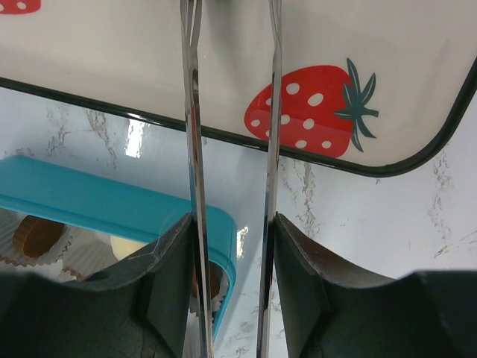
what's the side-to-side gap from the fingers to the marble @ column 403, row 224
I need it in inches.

right by 5.1

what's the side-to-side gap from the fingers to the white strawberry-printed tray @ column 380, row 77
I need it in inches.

right by 3.6

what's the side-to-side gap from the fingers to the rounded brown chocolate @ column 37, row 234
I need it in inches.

left by 5.4

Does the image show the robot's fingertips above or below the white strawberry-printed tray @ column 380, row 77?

below

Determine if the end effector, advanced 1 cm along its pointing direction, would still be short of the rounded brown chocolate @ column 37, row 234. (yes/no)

yes

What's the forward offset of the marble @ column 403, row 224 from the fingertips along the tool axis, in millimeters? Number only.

36

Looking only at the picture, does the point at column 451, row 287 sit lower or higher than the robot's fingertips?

lower

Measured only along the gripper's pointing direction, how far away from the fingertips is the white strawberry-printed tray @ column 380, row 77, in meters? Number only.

0.085

